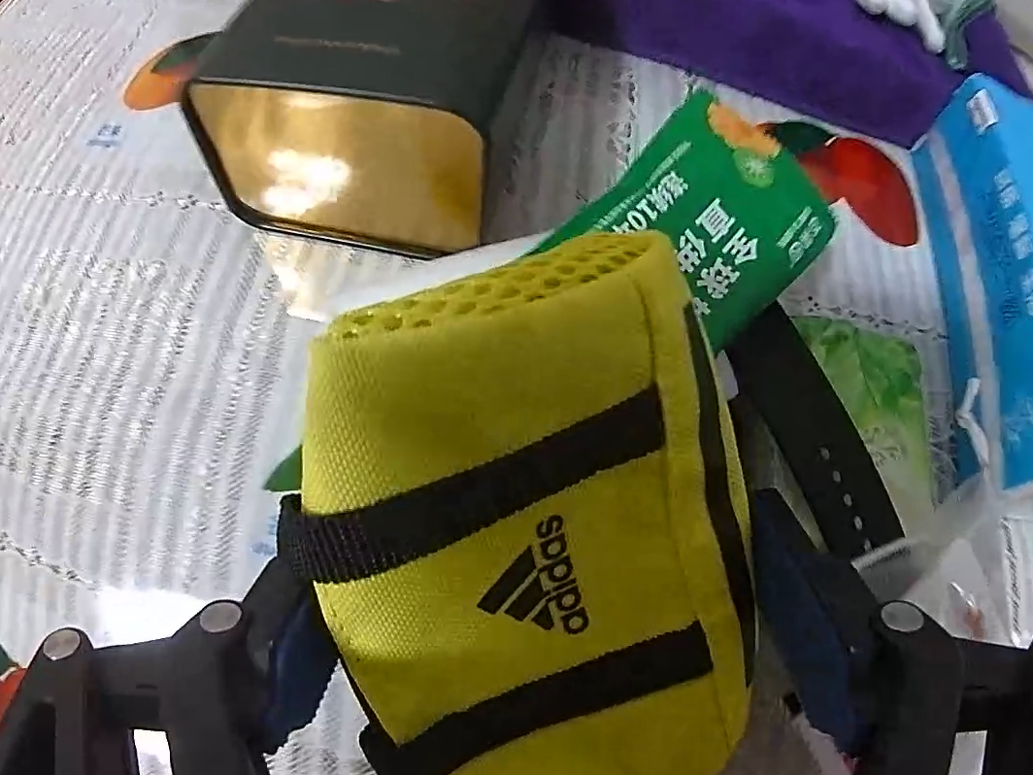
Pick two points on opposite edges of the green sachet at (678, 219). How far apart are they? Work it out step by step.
Real size ≈ 4.6 cm
Edges: (628, 168), (765, 308)
Size in pixels = √((765 − 628)² + (308 − 168)²) = 196 px
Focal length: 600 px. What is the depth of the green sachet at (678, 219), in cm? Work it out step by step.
Depth = focal length × real size ÷ size in pixels = 600 × 4.6 ÷ 196 = 14.1 cm
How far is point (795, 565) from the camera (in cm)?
8.6
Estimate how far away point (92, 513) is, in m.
0.119
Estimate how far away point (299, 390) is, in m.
0.145
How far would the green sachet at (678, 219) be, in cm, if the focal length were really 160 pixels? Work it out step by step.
Depth = focal length × real size ÷ size in pixels = 160 × 4.6 ÷ 196 = 3.8 cm
